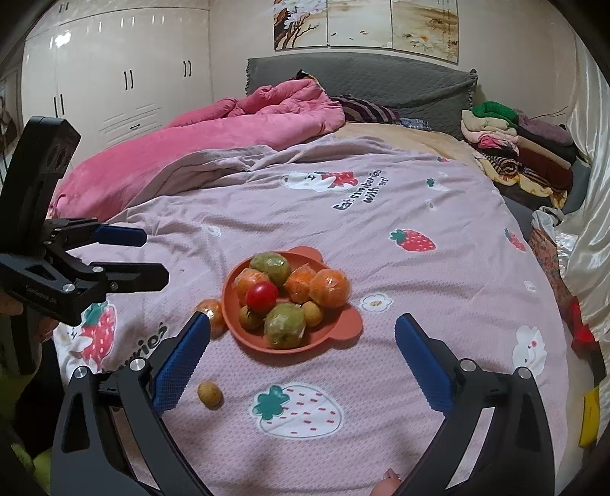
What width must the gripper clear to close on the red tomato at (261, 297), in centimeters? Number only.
2.9
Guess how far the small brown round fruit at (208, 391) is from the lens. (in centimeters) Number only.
17.4
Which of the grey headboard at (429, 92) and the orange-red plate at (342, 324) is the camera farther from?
grey headboard
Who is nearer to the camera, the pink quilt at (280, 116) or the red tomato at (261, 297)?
red tomato
